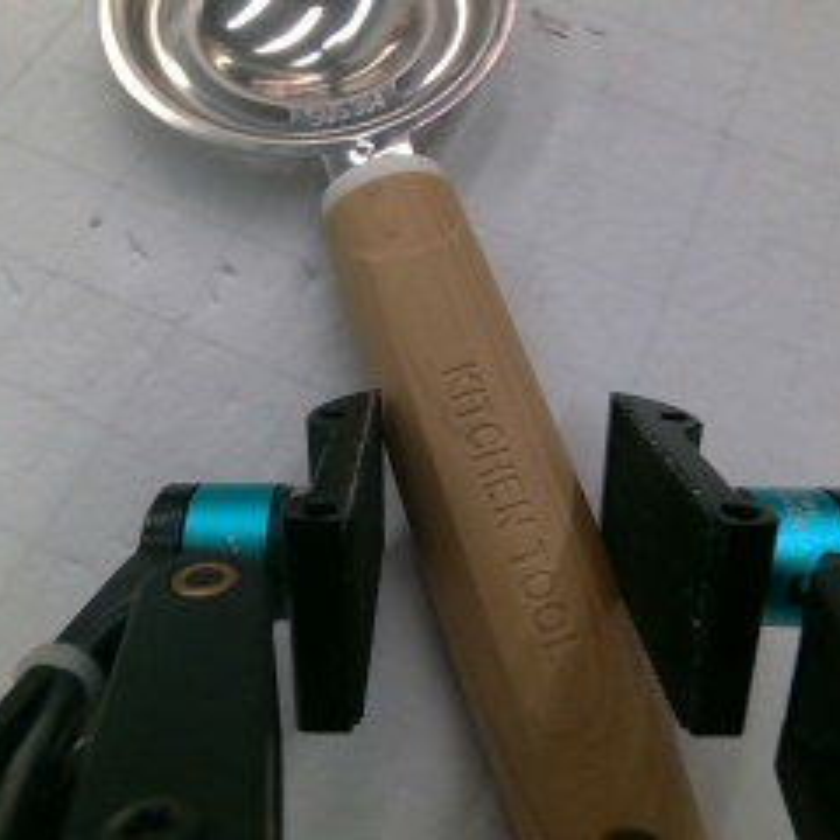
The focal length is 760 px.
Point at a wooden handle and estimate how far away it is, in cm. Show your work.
Pixel: (544, 645)
Edge pixels: (418, 543), (576, 486)
Apparent size = sqrt((576 - 418)^2 + (543 - 486)^2) = 168 px
Actual size: about 1.9 cm
Distance = focal length * actual size / apparent size = 760 * 1.9 / 168 = 8.6 cm
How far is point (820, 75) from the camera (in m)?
0.149
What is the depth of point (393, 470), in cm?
9.5
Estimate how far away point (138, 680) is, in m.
0.054
